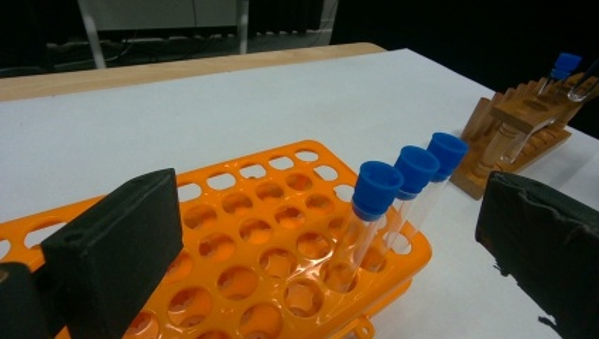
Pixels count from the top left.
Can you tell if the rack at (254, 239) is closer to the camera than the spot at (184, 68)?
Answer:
yes
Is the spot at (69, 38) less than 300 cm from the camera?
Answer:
yes
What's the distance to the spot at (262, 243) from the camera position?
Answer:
16.4 cm
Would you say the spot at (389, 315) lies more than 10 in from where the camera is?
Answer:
no
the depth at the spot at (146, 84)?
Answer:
36.4 cm
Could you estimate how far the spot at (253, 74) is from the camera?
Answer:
43.0 cm
